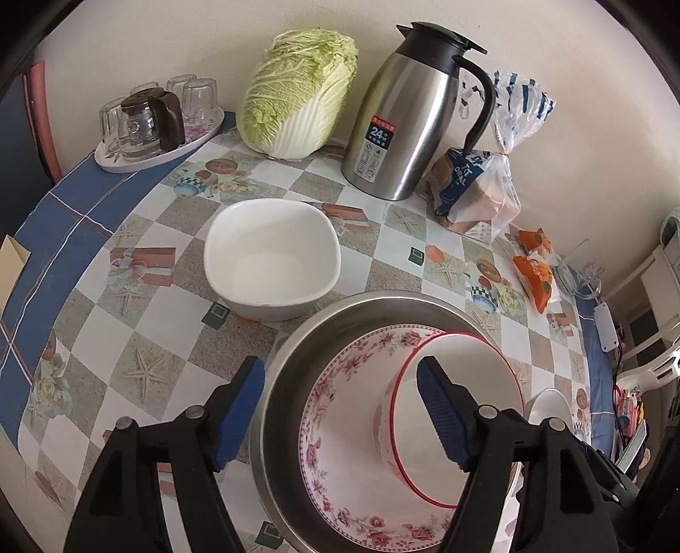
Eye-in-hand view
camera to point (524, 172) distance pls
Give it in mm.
368 millimetres
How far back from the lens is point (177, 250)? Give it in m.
0.237 metres
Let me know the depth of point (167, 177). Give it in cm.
28.3 centimetres
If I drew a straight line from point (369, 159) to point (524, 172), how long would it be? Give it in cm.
32.4 centimetres
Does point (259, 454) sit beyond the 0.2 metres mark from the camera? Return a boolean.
false
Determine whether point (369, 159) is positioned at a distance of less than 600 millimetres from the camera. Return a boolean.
true
